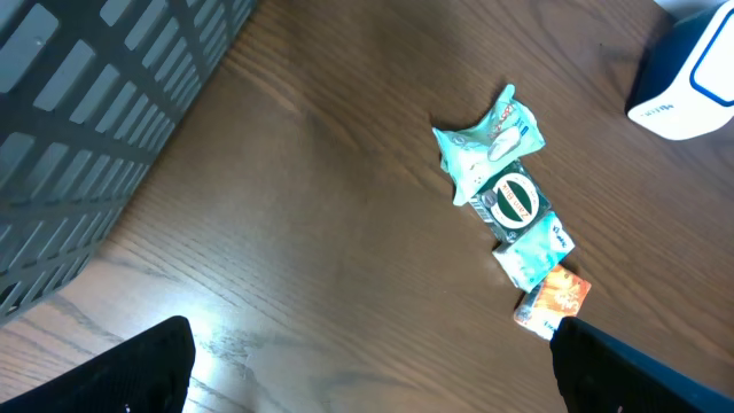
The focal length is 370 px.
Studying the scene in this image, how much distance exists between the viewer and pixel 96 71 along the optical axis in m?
0.16

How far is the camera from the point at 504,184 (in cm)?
37.3

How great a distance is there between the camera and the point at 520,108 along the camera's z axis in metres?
0.37

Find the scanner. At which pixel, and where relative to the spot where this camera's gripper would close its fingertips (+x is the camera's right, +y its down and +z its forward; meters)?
[688, 75], offset (0.327, -0.169, 0.282)

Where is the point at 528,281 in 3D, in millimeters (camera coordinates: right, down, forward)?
(162, 76, 381)

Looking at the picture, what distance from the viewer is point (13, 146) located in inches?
5.34

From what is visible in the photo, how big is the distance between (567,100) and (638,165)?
4.88 inches

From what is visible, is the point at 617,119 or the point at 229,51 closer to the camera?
the point at 229,51

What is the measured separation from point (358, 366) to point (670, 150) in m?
0.45

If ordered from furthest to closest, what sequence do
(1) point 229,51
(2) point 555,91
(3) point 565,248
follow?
(2) point 555,91 > (3) point 565,248 > (1) point 229,51

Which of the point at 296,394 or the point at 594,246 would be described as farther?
the point at 594,246

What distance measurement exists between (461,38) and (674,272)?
0.39 meters

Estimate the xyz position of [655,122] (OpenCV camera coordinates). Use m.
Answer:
(0.329, -0.099, 0.425)

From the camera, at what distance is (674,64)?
0.39 meters

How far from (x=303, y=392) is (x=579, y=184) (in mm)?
371

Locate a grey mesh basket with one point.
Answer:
[79,115]

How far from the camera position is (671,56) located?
0.41 meters

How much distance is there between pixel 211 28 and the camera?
255mm

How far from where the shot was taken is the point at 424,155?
378 millimetres
